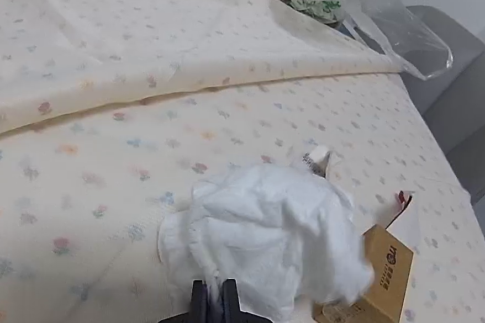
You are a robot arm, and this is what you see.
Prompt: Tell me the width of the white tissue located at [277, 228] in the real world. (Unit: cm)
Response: approximately 7.4 cm

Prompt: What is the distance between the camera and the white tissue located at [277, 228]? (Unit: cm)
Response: approximately 12.5 cm

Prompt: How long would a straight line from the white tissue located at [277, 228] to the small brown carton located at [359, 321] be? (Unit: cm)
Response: approximately 5.3 cm

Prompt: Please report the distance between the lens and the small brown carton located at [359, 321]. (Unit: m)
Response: approximately 0.123 m

